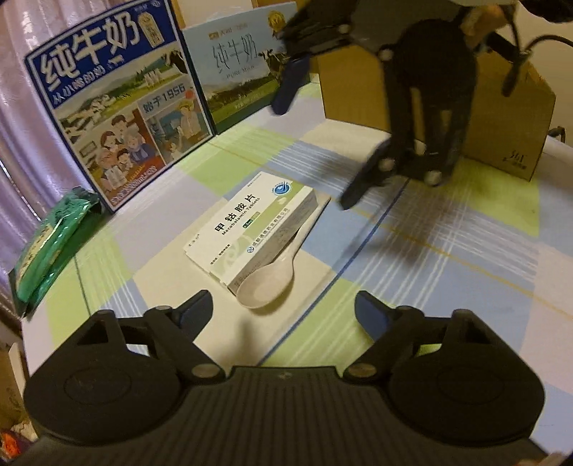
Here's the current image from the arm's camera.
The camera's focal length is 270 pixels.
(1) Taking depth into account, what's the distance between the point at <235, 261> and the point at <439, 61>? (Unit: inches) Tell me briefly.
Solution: The 3D distance between the point at <235, 261> and the point at <439, 61> comes to 7.8 in.
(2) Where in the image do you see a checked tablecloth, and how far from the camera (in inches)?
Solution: <448, 232>, 8.9 in
